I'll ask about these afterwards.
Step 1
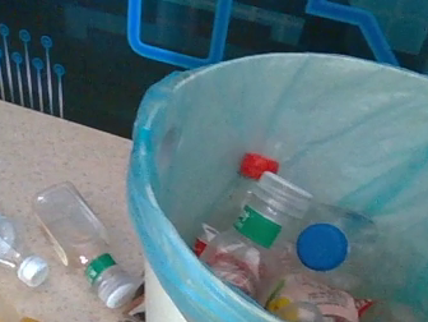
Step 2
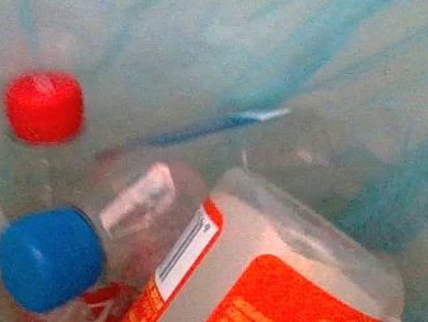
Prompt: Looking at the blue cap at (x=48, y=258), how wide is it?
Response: roughly 1.3 inches

